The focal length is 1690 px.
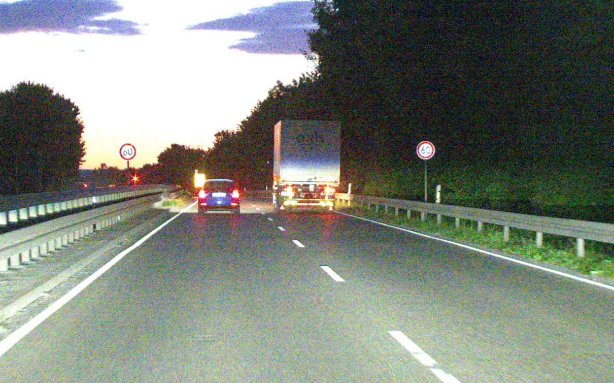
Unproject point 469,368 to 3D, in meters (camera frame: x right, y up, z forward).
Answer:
(1.31, -1.43, 13.70)

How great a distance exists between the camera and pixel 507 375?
13.3 meters

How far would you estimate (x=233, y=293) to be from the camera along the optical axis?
22.4 metres

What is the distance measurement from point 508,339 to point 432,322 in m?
2.03

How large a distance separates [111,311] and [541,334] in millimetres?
5236

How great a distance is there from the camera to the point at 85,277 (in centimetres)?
2494

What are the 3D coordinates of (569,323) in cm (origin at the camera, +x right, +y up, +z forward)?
(280, -140, 1810)

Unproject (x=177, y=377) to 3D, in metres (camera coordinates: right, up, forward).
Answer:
(-1.00, -1.43, 13.04)

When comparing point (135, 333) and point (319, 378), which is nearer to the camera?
point (319, 378)

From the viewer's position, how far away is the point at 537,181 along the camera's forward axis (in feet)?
181

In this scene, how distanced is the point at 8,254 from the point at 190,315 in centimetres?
243

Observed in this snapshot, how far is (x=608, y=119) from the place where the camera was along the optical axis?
45160 mm

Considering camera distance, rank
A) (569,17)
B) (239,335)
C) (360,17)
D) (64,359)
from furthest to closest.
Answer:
(360,17), (569,17), (239,335), (64,359)

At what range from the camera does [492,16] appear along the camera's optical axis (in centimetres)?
4519

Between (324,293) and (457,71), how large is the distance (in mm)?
25073

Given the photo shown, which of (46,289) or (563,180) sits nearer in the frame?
(46,289)

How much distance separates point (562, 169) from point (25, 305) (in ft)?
92.4

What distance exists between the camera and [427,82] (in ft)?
170

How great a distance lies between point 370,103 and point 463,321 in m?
62.1

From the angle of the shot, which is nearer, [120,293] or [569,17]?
[120,293]

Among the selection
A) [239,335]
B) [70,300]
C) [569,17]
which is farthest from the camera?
[569,17]

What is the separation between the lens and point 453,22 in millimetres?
44415

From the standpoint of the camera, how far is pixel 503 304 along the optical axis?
2080 cm
